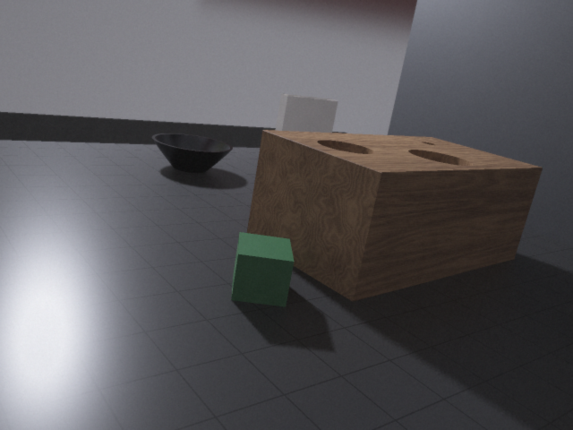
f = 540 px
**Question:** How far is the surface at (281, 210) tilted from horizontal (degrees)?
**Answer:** 90

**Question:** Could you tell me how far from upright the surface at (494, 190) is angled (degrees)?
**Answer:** 0

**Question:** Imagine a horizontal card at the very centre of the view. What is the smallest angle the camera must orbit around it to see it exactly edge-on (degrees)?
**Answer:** 17

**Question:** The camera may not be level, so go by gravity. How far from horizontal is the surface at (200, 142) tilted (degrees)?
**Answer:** 52

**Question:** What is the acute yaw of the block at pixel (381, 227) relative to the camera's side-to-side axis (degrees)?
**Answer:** 41

